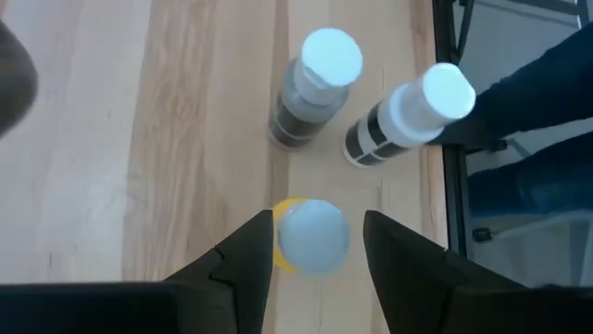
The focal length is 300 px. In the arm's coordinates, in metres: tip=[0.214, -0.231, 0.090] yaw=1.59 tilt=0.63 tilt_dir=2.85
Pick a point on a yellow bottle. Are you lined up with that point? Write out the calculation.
Yellow bottle: pixel (309, 237)
Spot straight below the gripper: (326, 222)
Error right in the image: about -0.006 m
Error up in the image: about -0.005 m
Image right, in the arm's axes = (cos(yaw), sin(yaw)) = (cos(1.59), sin(1.59)) = (-0.019, 1.000)
Image up, in the arm's axes = (-sin(yaw), cos(yaw)) = (-1.000, -0.019)
Move = error right * image right + error up * image up = -0.006 * (-0.019, 1.000) + (-0.005) * (-1.000, -0.019) = (0.005, -0.006) m
Goal = tip + move = (0.214, -0.231) + (0.005, -0.006) = (0.219, -0.237) m
Length of the move = sqrt(0.005^2 + (-0.006)^2) = 0.008 m
Lined up (within 0.02 m)? 0.008 < 0.02, so yes
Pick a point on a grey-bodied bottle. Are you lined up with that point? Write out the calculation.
Grey-bodied bottle: pixel (314, 85)
Spot straight below the gripper: (326, 222)
Error right in the image: about -0.002 m
Error up in the image: about 0.058 m
Image right, in the arm's axes = (cos(yaw), sin(yaw)) = (cos(1.59), sin(1.59)) = (-0.019, 1.000)
Image up, in the arm's axes = (-sin(yaw), cos(yaw)) = (-1.000, -0.019)
Move = error right * image right + error up * image up = -0.002 * (-0.019, 1.000) + 0.058 * (-1.000, -0.019) = (-0.058, -0.003) m
Goal = tip + move = (0.214, -0.231) + (-0.058, -0.003) = (0.156, -0.234) m
Length of the move = sqrt((-0.058)^2 + (-0.003)^2) = 0.058 m
Lined up (within 0.02 m)? 0.058 >= 0.02, so no
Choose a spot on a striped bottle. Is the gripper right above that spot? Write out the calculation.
Striped bottle: pixel (409, 113)
Spot straight below the gripper: (326, 222)
Error right in the image: about 0.050 m
Error up in the image: about 0.056 m
Image right, in the arm's axes = (cos(yaw), sin(yaw)) = (cos(1.59), sin(1.59)) = (-0.019, 1.000)
Image up, in the arm's axes = (-sin(yaw), cos(yaw)) = (-1.000, -0.019)
Move = error right * image right + error up * image up = 0.050 * (-0.019, 1.000) + 0.056 * (-1.000, -0.019) = (-0.057, 0.049) m
Goal = tip + move = (0.214, -0.231) + (-0.057, 0.049) = (0.157, -0.182) m
Length of the move = sqrt((-0.057)^2 + 0.049^2) = 0.075 m
Lined up (within 0.02 m)? 0.075 >= 0.02, so no
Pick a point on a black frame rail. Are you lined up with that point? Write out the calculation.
Black frame rail: pixel (453, 167)
Spot straight below the gripper: (326, 222)
Error right in the image: about 0.141 m
Error up in the image: about 0.054 m
Image right, in the arm's axes = (cos(yaw), sin(yaw)) = (cos(1.59), sin(1.59)) = (-0.019, 1.000)
Image up, in the arm's axes = (-sin(yaw), cos(yaw)) = (-1.000, -0.019)
Move = error right * image right + error up * image up = 0.141 * (-0.019, 1.000) + 0.054 * (-1.000, -0.019) = (-0.057, 0.140) m
Goal = tip + move = (0.214, -0.231) + (-0.057, 0.140) = (0.157, -0.091) m
Length of the move = sqrt((-0.057)^2 + 0.140^2) = 0.151 m
Lined up (within 0.02 m)? 0.151 >= 0.02, so no
